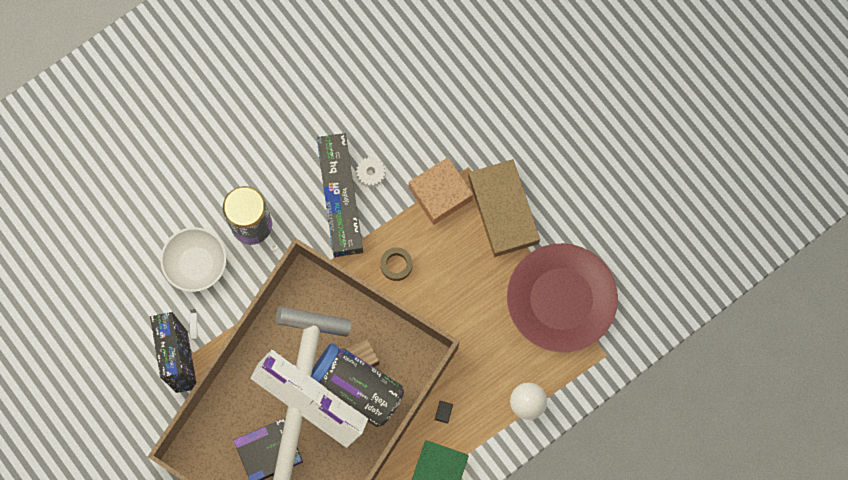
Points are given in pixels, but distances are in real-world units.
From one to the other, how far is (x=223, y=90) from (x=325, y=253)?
31.9 cm

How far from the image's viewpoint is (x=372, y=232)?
260.5cm

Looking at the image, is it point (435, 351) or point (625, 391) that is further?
point (625, 391)

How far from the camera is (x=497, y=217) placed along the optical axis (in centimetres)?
257.8

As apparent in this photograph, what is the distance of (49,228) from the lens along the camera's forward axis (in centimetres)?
260.4

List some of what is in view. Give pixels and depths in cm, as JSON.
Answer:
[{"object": "hammer", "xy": [306, 367], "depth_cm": 243.7}]

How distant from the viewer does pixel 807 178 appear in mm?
2630

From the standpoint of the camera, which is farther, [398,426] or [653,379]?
[653,379]

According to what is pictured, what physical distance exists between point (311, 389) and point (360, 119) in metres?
0.475

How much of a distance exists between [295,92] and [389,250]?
30.8 cm

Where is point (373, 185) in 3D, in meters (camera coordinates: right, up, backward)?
(-0.080, 0.087, -2.606)

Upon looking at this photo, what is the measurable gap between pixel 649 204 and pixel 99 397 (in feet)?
3.010

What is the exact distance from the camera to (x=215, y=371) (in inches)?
99.14

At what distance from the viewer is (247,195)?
2.492 meters

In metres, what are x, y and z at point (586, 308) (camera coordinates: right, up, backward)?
(0.255, -0.108, -2.575)

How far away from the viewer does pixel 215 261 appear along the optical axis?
2.586 meters

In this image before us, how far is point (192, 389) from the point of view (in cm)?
247.2

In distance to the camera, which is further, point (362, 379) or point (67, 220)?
point (67, 220)
